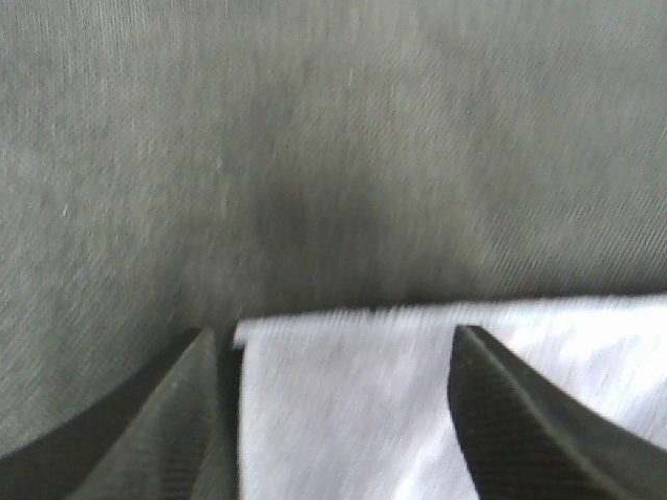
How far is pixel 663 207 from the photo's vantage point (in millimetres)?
211

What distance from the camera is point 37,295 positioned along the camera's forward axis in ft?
0.53

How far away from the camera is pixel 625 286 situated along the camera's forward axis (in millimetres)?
202

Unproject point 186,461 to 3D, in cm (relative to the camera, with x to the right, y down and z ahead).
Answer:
(-2.8, 4.0, 10.1)

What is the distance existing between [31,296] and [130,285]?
0.03 m

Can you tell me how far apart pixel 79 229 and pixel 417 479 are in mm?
137

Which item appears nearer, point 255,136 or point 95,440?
point 95,440

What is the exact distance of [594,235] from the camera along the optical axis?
0.20 meters

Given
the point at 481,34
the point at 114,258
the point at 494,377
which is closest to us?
the point at 494,377

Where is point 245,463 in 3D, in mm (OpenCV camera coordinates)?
(-27, 66, 165)

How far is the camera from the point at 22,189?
0.17 meters

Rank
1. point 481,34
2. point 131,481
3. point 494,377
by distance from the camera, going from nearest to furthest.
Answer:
point 131,481, point 494,377, point 481,34

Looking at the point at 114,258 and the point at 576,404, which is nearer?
the point at 576,404

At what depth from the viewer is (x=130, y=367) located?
164mm

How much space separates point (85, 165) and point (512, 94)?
160mm

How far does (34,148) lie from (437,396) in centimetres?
15.7

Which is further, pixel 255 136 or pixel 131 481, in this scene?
pixel 255 136

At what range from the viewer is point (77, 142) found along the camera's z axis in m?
0.17

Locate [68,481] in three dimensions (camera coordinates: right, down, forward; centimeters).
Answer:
(-3.1, 2.7, 6.3)

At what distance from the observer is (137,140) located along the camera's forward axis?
0.571ft

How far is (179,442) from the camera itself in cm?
9.6

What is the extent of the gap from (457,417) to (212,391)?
5.4 cm
